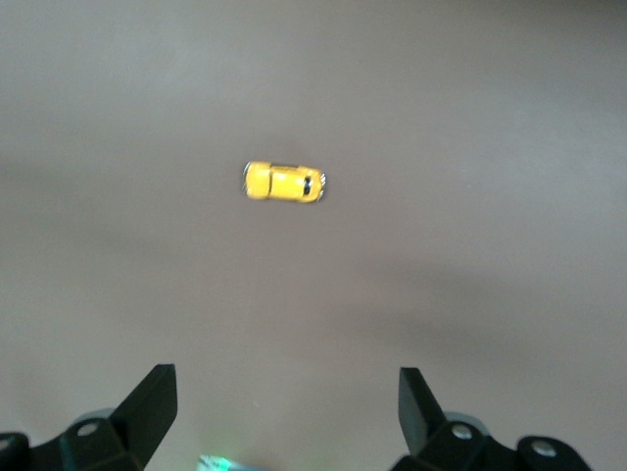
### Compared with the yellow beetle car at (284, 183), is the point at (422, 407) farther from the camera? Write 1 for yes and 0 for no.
0

